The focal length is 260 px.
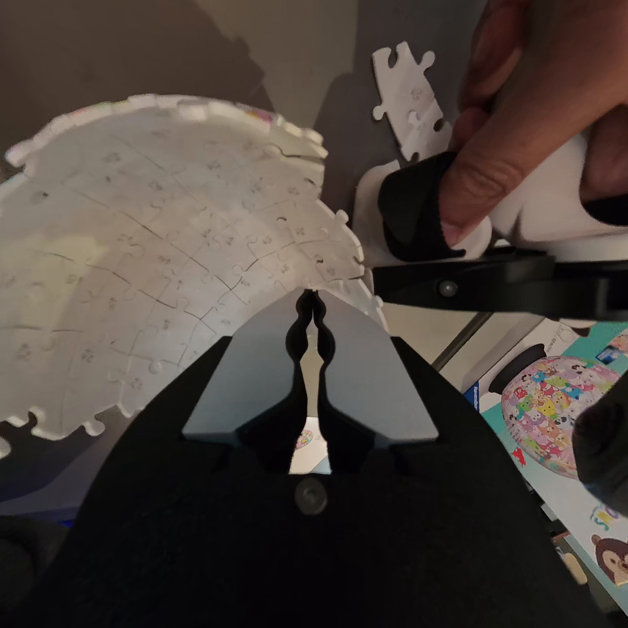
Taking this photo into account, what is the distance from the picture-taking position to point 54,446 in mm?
202

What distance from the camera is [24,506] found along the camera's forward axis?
0.234m

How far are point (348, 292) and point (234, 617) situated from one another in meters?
0.113

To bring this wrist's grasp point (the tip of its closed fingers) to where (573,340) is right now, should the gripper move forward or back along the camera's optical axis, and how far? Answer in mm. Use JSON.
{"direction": "forward", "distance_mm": 132}

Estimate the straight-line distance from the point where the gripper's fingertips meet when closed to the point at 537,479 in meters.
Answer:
0.331

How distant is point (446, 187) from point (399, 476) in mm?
87

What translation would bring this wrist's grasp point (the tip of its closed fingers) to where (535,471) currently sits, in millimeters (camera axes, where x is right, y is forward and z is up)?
(238, 139, -179)

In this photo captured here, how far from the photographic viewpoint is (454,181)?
0.281 feet

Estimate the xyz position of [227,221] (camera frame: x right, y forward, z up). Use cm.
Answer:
(-4.1, 12.4, 4.3)

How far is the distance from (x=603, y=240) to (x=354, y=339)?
73mm

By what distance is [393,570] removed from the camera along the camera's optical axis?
0.134 feet

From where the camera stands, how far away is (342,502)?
0.158 feet

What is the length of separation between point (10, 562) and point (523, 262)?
42.7cm

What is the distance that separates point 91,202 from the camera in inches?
3.31

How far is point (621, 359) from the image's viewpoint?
9.63 inches

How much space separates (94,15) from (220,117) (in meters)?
0.080

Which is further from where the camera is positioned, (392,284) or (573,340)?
(573,340)

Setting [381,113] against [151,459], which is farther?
[381,113]

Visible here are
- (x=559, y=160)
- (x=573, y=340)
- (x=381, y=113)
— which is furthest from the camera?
(x=573, y=340)

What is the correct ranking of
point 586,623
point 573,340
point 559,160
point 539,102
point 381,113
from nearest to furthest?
point 586,623 < point 539,102 < point 559,160 < point 381,113 < point 573,340

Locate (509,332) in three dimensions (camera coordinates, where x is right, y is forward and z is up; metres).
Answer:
(0.221, 0.299, -0.021)

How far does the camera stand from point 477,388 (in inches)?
13.76

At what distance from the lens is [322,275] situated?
5.40 inches

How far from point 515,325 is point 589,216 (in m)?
0.254

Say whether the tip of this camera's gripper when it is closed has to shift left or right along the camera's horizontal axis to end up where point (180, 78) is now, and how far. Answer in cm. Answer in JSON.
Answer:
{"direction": "left", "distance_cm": 5.2}

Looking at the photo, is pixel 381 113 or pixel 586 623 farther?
pixel 381 113

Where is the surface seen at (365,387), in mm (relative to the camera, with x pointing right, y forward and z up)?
(15, 76, -21)
